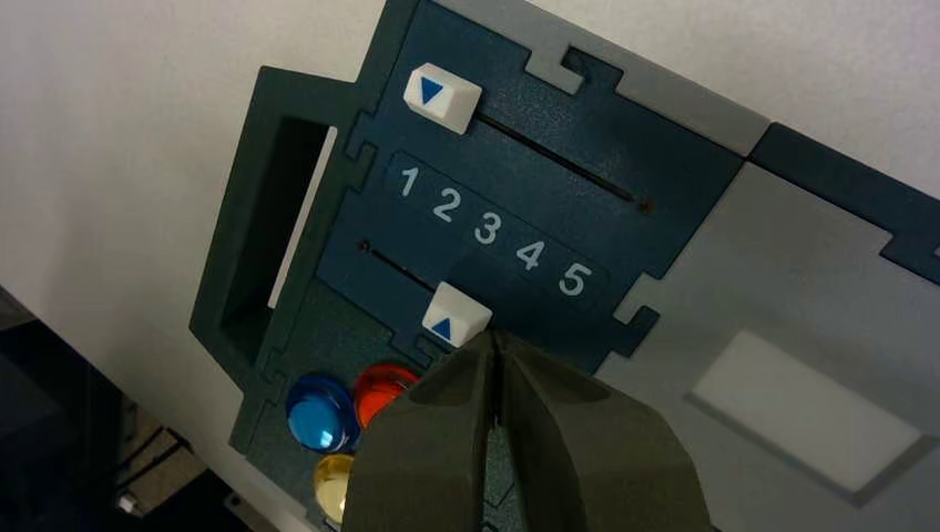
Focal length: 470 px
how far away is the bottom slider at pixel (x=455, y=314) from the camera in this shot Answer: Looking through the camera, the bottom slider at pixel (x=455, y=314) is about 15cm away.
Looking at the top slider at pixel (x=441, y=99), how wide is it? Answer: Side to side, the width of the top slider at pixel (x=441, y=99) is about 2cm.
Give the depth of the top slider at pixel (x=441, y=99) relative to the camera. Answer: In this image, the depth of the top slider at pixel (x=441, y=99) is roughly 12cm.
